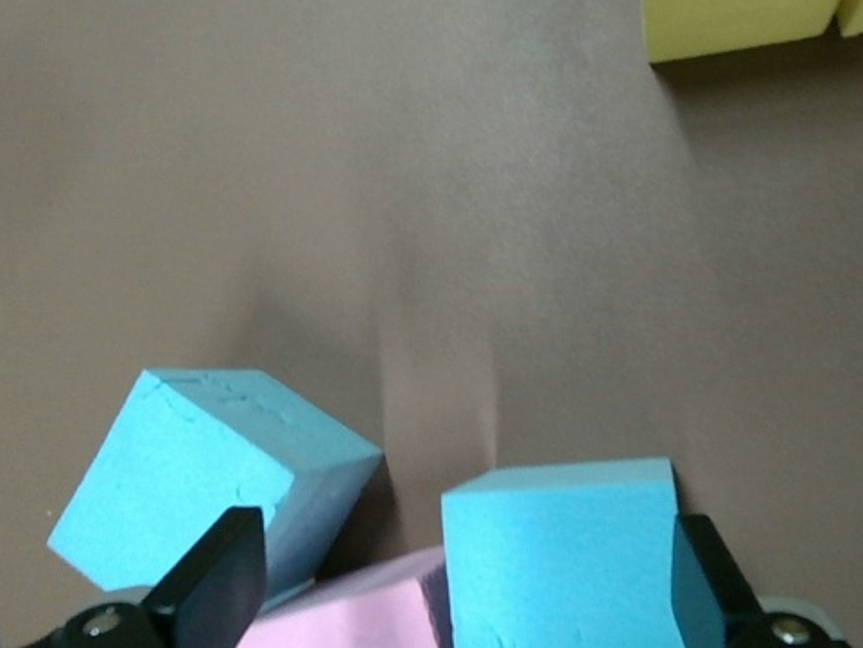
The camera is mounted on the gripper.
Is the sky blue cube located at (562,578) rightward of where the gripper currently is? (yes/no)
Yes.
